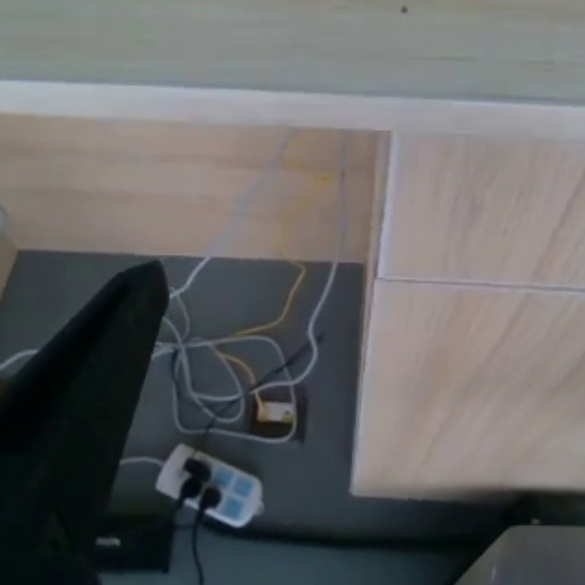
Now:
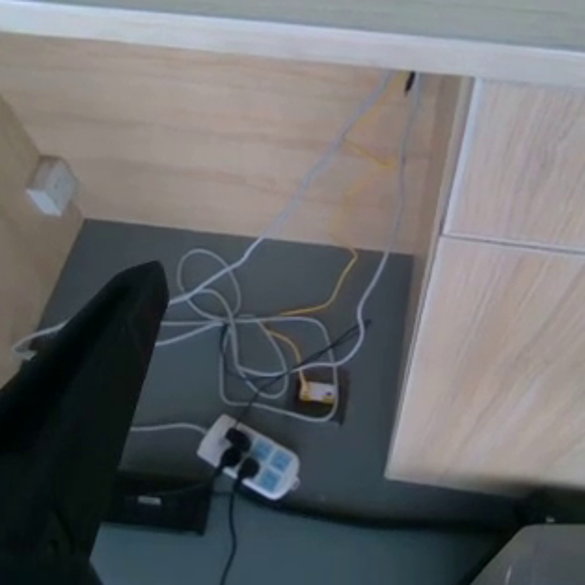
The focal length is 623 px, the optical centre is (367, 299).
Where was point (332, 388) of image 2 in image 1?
[290, 407]
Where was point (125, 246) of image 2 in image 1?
[65, 277]
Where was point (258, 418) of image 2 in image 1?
[216, 444]
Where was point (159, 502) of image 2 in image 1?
[118, 542]
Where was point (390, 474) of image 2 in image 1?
[355, 490]
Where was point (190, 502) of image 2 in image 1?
[151, 538]
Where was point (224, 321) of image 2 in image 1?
[174, 347]
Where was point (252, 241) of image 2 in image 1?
[197, 262]
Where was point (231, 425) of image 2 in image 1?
[190, 455]
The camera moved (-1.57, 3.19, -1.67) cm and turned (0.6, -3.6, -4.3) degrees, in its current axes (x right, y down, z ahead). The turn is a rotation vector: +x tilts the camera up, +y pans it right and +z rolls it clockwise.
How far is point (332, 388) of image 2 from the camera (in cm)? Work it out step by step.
In image 1: (290, 407)
Lens distortion: small
Corrected for the turn = (290, 407) rotated by (-0.6, 3.6, 4.3) degrees = (321, 408)
Parallax in y = 408 - 388 = 20 px
Pixels from centre = 408 - 299 = 109 px
Depth = (focal length * move down - pixels from centre * move ahead) / parallax = (623 * 3.19 - 109 * (-1.67)) / 20 = (1987.37 - (-182.03)) / 20 = 2169.4 / 20 = 108.5 cm
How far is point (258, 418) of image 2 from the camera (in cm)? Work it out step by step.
In image 1: (216, 444)
Lens distortion: small
Corrected for the turn = (216, 444) rotated by (-0.6, 3.6, 4.3) degrees = (246, 439)
Parallax in y = 439 - 418 = 21 px
Pixels from centre = 439 - 299 = 140 px
Depth = (focal length * move down - pixels from centre * move ahead) / parallax = (623 * 3.19 - 140 * (-1.67)) / 21 = (1987.37 - (-233.8)) / 21 = 2221.17 / 21 = 105.8 cm
